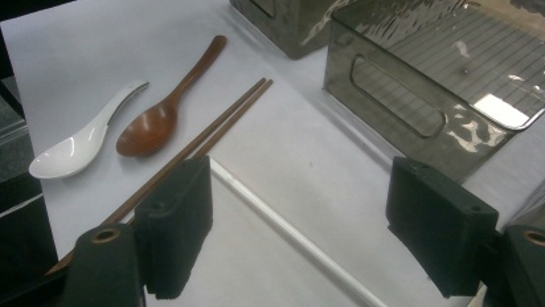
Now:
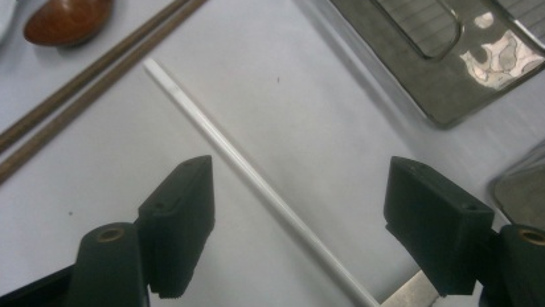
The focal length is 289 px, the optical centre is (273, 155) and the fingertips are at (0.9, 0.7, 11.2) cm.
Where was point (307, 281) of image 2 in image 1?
out of view
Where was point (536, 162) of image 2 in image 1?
[532, 206]
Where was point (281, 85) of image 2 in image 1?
[313, 168]
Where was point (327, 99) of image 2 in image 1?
[352, 176]
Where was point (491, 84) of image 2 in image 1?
[477, 151]
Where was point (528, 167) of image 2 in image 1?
[528, 212]
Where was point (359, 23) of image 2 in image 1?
[365, 115]
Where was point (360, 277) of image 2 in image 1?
out of view
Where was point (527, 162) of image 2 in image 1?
[526, 208]
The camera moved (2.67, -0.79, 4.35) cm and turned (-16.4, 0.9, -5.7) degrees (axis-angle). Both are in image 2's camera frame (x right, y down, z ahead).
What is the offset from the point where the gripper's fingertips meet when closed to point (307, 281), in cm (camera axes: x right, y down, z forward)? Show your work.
Same point in image 1: out of view, so can't triangulate
Depth by eye: about 15.4 cm
Right of the camera = (x - centre x) * depth / focal length = (307 - 273) * 15.4 / 289 = 1.8 cm
Down from the camera = (y - centre y) * depth / focal length = (281 - 155) * 15.4 / 289 = 6.7 cm
From the fingertips = (right, down, depth) - fingertips = (1.8, 6.7, 15.4) - (0.9, 0.7, 11.2) = (0.9, 6.0, 4.2) cm
Between the fingers? no
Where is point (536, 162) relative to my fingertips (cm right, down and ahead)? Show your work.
Same point in image 1: (532, 206)
Lens distortion: small
With the camera's turn undone = (532, 206) rotated by (16.4, -0.9, 5.7) degrees = (517, 147)
Disparity in x = 517 - 536 = -19 px
Pixels from centre = 517 - 273 = 244 px
Depth = (focal length * move right - pixels from centre * move ahead) / disparity = (289 * 2.67 - 244 * 4.35) / (-19) = (771.63 - 1061.4) / (-19) = -289.77 / (-19) = 15.3 cm
Right of the camera: about 14.1 cm
Down from the camera: about 0.4 cm
From the fingertips = (right, down, depth) - fingertips = (14.1, 0.4, 15.3) - (0.9, 0.7, 11.2) = (13.2, -0.3, 4.1) cm
Between the fingers? no
